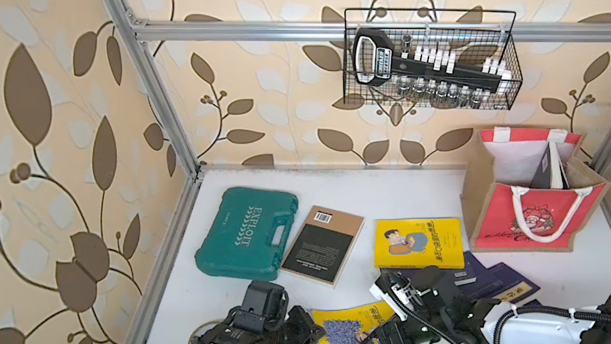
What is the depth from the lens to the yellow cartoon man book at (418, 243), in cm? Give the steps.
Actual size: about 21.3 cm
Opposite edges: (374, 243), (462, 243)
Size in the image = 462 - 374 = 88 px
Focal length: about 420 px
Distance from the camera = focal length * actual size / size in the image = 420 * 21.3 / 88 = 101.7 cm
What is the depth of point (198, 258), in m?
0.979
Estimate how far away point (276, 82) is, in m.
1.042
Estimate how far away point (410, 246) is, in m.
1.017
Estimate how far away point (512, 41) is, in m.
0.894
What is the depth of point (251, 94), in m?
1.075
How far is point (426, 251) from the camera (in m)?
1.006
